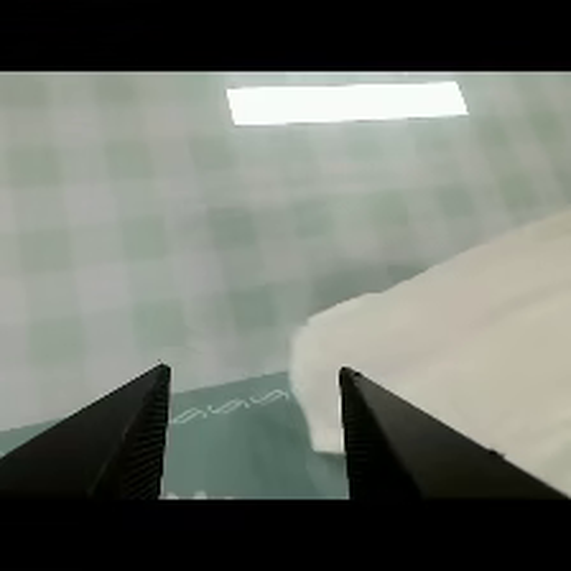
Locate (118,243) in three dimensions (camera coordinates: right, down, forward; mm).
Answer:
(-121, -43, 502)

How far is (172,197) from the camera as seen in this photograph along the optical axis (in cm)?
52.9

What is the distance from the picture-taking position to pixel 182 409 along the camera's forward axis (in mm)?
467

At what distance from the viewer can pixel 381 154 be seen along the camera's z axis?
0.60 metres

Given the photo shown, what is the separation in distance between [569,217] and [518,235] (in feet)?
0.22

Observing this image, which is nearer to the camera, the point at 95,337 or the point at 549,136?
the point at 95,337

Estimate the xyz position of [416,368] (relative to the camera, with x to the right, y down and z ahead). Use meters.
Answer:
(0.131, 0.063, 0.532)

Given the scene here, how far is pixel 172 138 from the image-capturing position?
55.1 cm

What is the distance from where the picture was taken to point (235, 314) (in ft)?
1.66

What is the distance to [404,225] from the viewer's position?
58.2 cm

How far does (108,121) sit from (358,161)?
0.24 m

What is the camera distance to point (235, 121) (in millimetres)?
577

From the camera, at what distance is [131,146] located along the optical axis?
1.762 feet

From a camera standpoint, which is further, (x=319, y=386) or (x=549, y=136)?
(x=549, y=136)

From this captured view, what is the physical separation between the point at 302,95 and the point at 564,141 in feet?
1.00

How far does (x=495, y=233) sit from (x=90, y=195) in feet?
1.27

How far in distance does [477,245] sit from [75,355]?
0.39 metres

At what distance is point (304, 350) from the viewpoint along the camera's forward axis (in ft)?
1.68

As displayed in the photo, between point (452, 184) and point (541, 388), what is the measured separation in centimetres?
21.4

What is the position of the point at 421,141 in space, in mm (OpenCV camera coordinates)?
(159, -157, 625)
